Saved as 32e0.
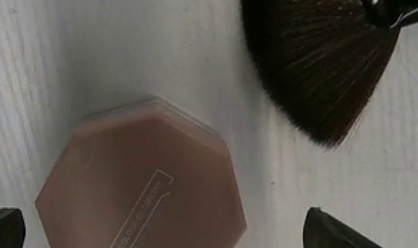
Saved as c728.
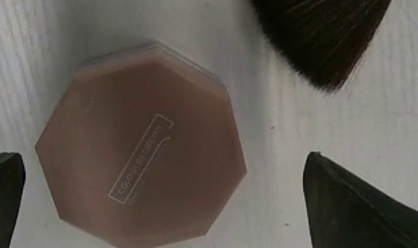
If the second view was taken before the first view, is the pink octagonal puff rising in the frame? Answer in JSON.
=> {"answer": "no"}
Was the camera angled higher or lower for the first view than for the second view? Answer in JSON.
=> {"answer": "higher"}
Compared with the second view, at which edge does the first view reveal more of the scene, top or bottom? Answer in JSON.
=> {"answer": "top"}
